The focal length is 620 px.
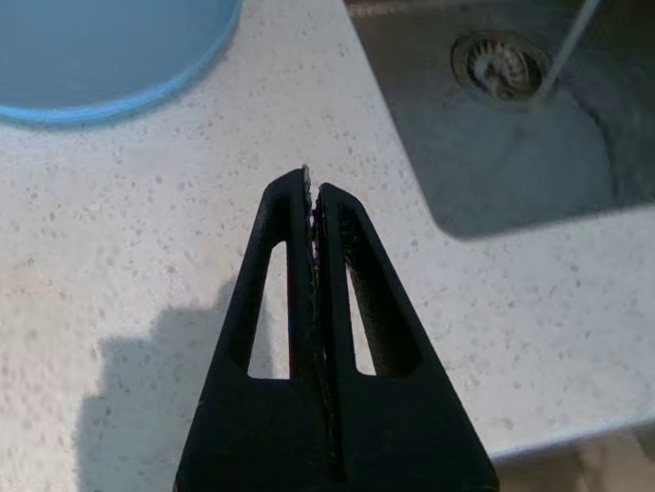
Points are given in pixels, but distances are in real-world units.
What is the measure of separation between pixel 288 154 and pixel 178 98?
0.07 meters

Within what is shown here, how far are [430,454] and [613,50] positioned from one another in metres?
0.77

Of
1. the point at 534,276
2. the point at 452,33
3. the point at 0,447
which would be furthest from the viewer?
the point at 452,33

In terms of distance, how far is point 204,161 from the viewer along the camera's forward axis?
0.32 metres

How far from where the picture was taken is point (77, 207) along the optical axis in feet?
0.98

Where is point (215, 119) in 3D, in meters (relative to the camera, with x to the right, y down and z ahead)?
(-0.063, -0.071, 0.337)

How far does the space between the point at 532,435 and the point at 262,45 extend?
25.5cm

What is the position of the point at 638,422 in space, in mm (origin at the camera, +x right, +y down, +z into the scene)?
(136, 77, 297)

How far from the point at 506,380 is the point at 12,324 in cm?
22.6

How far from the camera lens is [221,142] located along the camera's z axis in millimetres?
330

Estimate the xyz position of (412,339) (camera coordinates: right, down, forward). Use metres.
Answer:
(0.012, 0.014, 0.095)

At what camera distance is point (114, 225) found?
0.30 m

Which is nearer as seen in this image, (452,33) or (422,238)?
(422,238)

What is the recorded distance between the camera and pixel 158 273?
289 millimetres

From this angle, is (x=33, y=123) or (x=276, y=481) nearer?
(x=276, y=481)

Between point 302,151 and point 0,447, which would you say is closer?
point 0,447

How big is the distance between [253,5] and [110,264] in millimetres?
197

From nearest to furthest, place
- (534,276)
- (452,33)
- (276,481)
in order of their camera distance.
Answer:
(276,481), (534,276), (452,33)

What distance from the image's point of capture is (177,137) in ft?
1.07

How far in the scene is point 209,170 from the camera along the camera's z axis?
1.052 feet

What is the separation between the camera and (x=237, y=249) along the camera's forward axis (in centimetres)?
30.2

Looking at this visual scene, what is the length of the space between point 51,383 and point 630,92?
0.67 meters

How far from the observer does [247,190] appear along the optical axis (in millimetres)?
319
